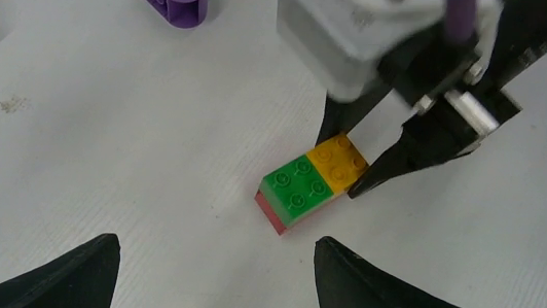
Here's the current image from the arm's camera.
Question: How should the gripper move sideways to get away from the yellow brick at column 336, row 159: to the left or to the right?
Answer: left

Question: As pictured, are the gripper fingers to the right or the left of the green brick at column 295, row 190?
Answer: left

